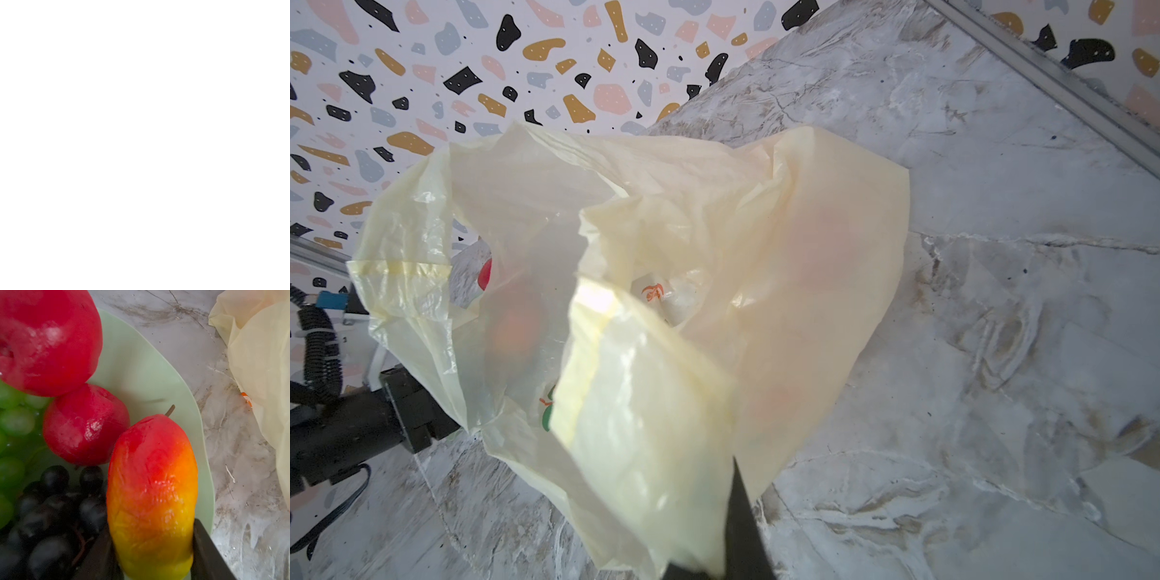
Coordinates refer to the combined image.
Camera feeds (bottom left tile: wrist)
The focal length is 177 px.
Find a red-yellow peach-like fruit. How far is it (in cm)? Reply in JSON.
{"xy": [152, 497], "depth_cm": 7.4}
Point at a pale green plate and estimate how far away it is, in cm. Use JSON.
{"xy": [148, 381], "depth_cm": 12.9}
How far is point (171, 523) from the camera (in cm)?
7.4
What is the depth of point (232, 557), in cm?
16.5
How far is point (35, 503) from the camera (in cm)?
11.1
